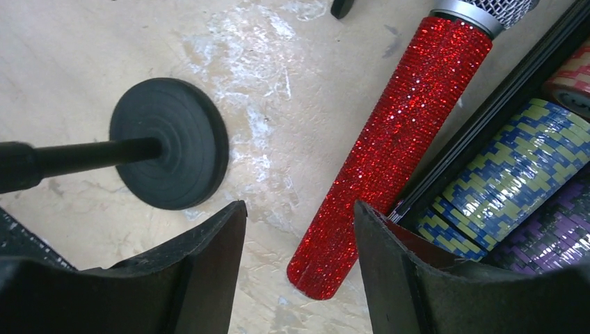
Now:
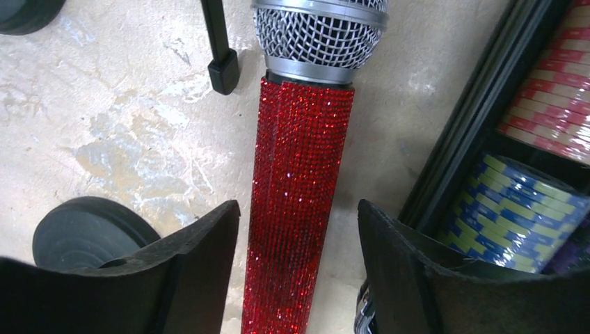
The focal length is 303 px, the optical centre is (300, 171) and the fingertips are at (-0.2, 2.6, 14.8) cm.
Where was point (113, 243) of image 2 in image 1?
[191, 117]
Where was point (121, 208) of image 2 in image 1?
[203, 95]
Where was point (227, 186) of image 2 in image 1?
[304, 97]
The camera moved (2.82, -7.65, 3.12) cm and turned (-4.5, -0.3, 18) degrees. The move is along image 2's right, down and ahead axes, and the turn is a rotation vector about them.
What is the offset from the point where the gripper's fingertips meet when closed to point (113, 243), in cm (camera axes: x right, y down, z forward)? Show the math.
Match in image 1: (191, 117)
Lens distortion: small
Without the rotation = (191, 117) rotated by (4.5, 0.3, -18) degrees = (176, 129)
Shift in y = 129 − 243 = -114 px
Pixels from centre = 129 − 171 = -42 px
Depth = (focal length × move down − pixels from centre × move ahead) / shift = (303 × (-7.65) − (-42) × 3.12) / (-114) = (-2317.95 − (-131.04)) / (-114) = -2186.91 / (-114) = 19.2 cm
Right of the camera ≈ -12.0 cm
Down from the camera ≈ 4.6 cm
Offset = (right, down, depth) − fingertips = (-12.0, 4.6, 19.2) − (-0.2, 2.6, 14.8) = (-11.8, 2.0, 4.4) cm
If I closed now, would that point be between the fingertips? no
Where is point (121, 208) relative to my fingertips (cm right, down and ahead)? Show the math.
Match in image 1: (203, 95)
Lens distortion: small
Without the rotation = (203, 95) rotated by (4.5, 0.3, -18) degrees = (180, 104)
Shift in y = 104 − 208 = -104 px
Pixels from centre = 104 − 171 = -67 px
Depth = (focal length × move down − pixels from centre × move ahead) / shift = (303 × (-7.65) − (-67) × 3.12) / (-104) = (-2317.95 − (-209.04)) / (-104) = -2108.91 / (-104) = 20.3 cm
Right of the camera = (x − centre x) × depth / focal length = (121 − 300) × 20.3 / 303 = -12.0 cm
Down from the camera = (y − centre y) × depth / focal length = (208 − 171) × 20.3 / 303 = 2.5 cm
Offset = (right, down, depth) − fingertips = (-12.0, 2.5, 20.3) − (-0.2, 2.6, 14.8) = (-11.8, -0.1, 5.5) cm
If I closed now, would that point be between the fingertips? no
